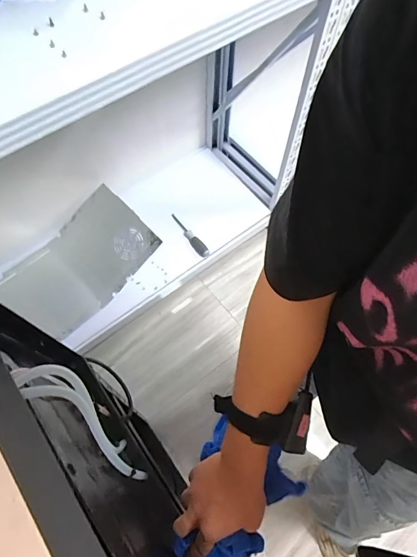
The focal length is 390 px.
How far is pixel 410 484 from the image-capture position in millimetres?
537

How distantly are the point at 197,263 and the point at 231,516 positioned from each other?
39.13 inches

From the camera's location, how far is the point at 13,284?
1279 millimetres

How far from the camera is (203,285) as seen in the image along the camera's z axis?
1431mm

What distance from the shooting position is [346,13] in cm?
87.7

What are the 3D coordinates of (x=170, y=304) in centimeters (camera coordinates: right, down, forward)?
(-13.3, 9.6, 138.6)

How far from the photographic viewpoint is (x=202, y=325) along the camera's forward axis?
1.386 m

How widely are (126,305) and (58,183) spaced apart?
438 mm

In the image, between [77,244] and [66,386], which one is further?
[77,244]

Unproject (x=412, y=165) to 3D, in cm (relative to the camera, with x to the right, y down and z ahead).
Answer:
(11.3, -6.2, 21.2)

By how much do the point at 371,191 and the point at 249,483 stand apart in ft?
1.051

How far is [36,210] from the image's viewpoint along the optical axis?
1258 millimetres

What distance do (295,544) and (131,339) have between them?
0.794 m

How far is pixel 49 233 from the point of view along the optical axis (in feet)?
4.387

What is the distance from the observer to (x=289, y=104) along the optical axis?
1476mm

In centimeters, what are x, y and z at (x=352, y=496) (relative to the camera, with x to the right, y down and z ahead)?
(26.6, 40.2, 69.0)

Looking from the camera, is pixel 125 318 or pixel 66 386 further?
pixel 125 318

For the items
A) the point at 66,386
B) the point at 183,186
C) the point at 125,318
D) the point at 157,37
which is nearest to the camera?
the point at 66,386

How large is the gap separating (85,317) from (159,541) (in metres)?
0.884

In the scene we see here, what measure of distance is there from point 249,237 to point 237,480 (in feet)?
3.657

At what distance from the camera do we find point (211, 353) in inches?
53.08

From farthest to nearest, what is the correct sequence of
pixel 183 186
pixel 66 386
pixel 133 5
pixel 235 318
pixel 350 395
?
pixel 183 186 > pixel 235 318 > pixel 133 5 > pixel 350 395 > pixel 66 386

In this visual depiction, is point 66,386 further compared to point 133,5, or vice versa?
point 133,5
